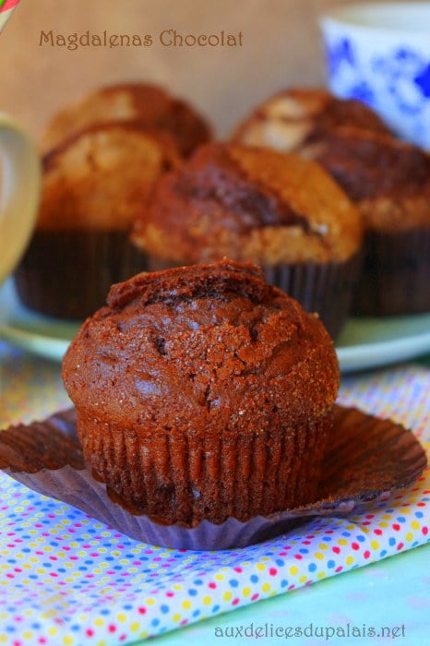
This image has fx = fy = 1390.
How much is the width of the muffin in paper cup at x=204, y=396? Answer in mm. Around 70 mm.
